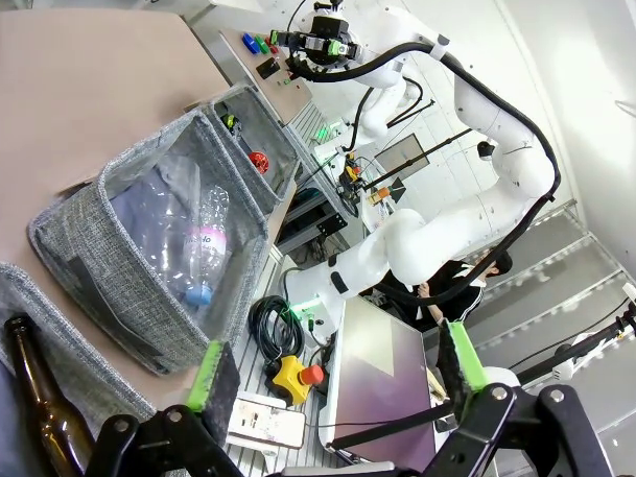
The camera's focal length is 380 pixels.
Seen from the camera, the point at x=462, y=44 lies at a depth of 2.9 m.
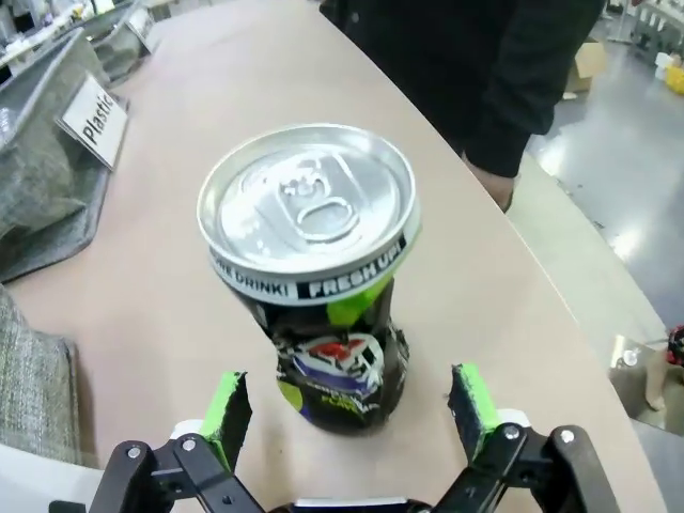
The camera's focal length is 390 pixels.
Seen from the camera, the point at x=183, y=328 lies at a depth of 0.2 m.
